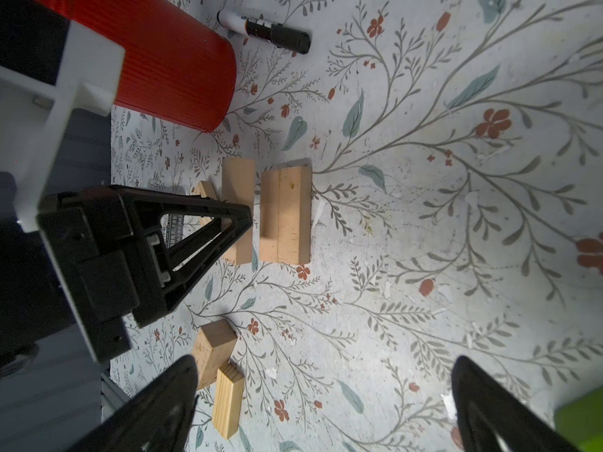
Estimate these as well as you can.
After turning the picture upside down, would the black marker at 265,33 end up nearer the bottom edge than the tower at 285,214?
Yes
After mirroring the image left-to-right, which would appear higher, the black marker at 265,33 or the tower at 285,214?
The black marker
